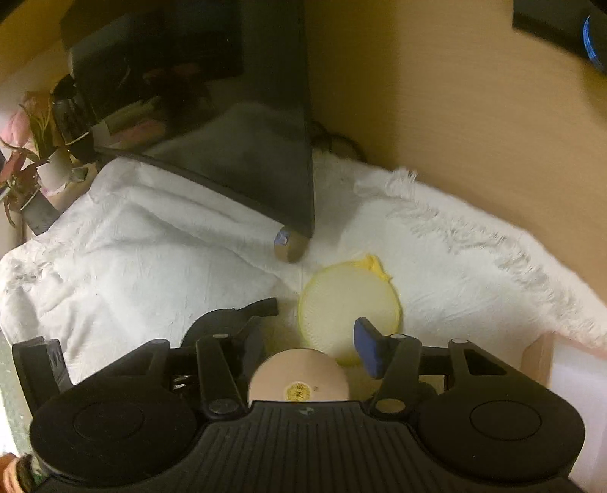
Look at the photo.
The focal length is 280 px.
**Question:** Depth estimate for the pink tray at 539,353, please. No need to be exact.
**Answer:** 21 cm

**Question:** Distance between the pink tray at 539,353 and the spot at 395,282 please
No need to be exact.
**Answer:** 20 cm

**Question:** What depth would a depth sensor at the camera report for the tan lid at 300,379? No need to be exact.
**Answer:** 20 cm

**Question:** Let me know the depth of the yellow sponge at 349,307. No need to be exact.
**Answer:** 31 cm

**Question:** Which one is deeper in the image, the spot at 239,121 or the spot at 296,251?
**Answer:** the spot at 296,251

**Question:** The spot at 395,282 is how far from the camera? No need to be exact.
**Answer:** 32 cm

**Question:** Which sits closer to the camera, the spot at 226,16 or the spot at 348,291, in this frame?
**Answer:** the spot at 226,16

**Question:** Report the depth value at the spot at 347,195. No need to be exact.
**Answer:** 32 cm

